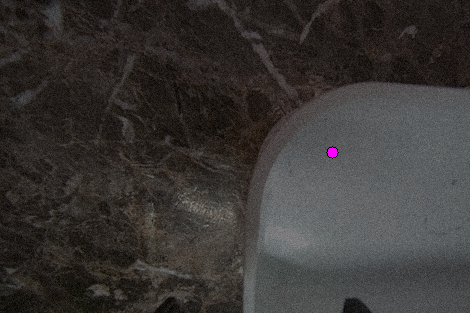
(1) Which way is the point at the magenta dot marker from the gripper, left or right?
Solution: right
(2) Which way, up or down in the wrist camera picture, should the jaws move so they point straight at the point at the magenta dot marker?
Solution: up
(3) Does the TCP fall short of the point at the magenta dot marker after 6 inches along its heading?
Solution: no
